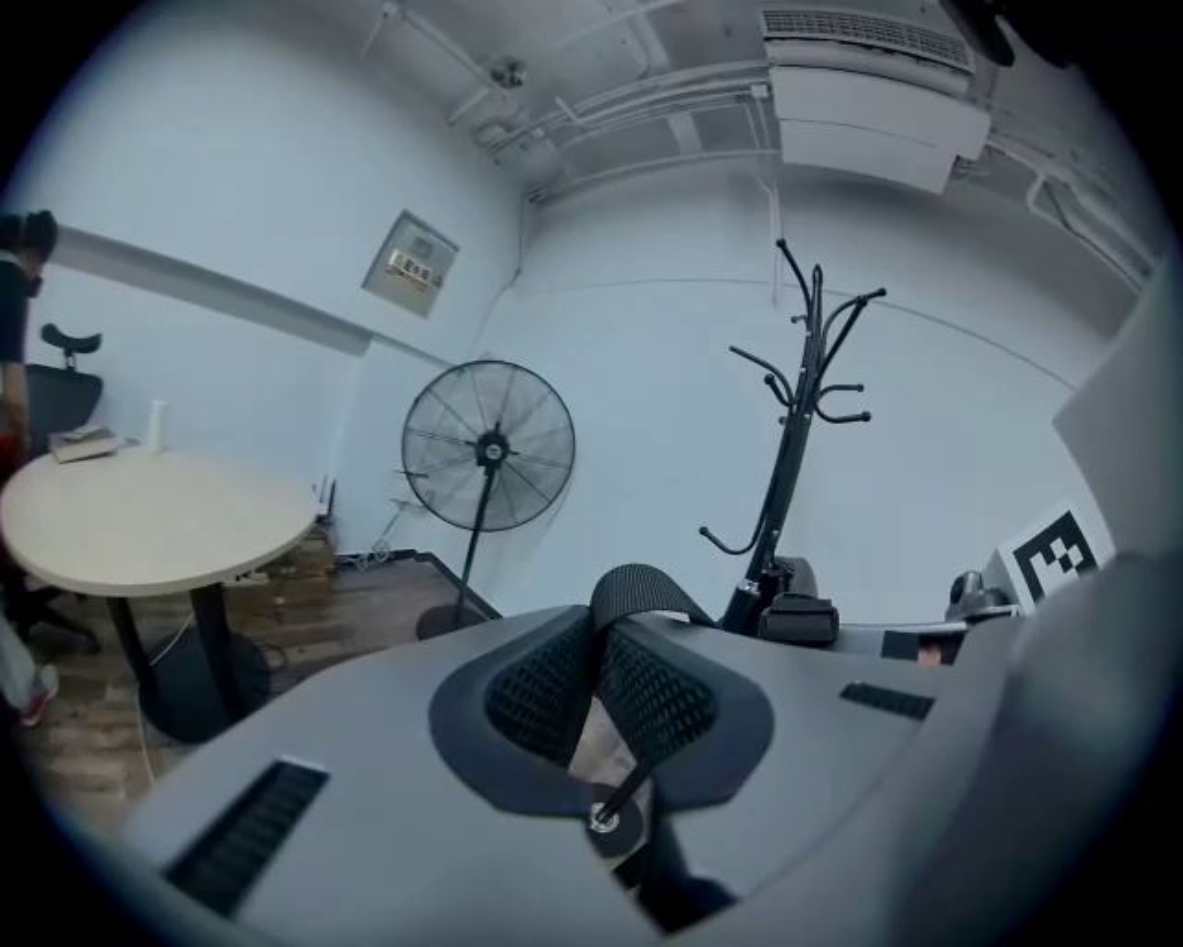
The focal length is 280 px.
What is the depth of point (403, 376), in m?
1.74
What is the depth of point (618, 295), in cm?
157.9
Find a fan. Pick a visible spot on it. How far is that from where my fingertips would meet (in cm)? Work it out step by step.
Where the fingertips would meet: at (612, 600), depth ≈ 11.0 cm
Fan: at (487, 435), depth ≈ 134.4 cm
Forward = object depth − fingertip depth = 134.4 − 11.0 = 123.4 cm
Right of the fingertips ≈ -54.0 cm
Down from the fingertips ≈ -23.6 cm
Distance = √(forward² + right² + down²) = √(123.4² + (-54.0)² + (-23.6)²) = 136.7 cm
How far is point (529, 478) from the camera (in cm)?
146.7
